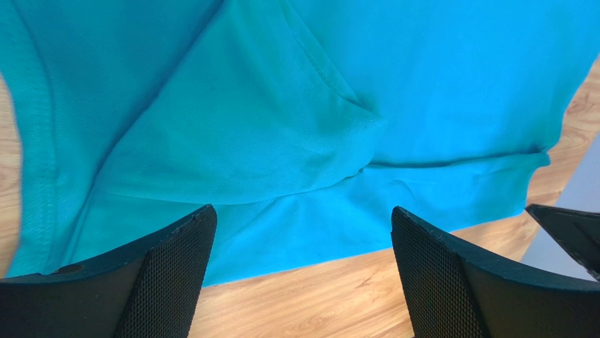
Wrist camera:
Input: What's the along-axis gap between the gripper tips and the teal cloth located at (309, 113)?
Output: 8.8 centimeters
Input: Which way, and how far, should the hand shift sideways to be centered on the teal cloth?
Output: Right: 0.4 centimeters
